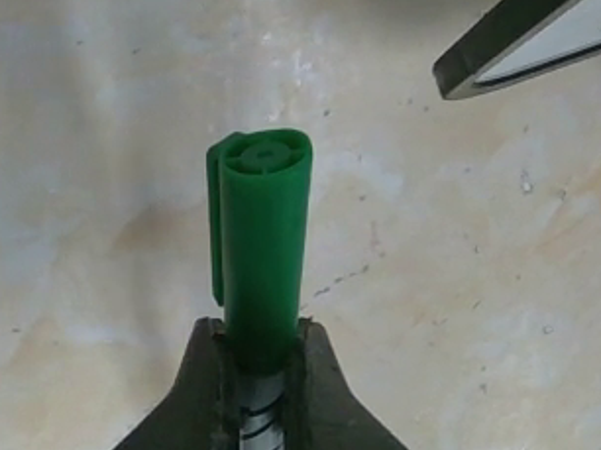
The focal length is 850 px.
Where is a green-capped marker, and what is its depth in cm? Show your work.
Position in the image: (256, 162)
Opposite edges: (213, 252), (303, 252)
Apparent size = 303 − 213 = 90 px
Actual size ≈ 1.2 cm
Distance = focal length × actual size ÷ apparent size = 850 × 1.2 ÷ 90 = 11.3 cm
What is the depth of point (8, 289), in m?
0.165
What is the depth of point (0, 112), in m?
0.149
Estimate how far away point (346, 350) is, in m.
0.202
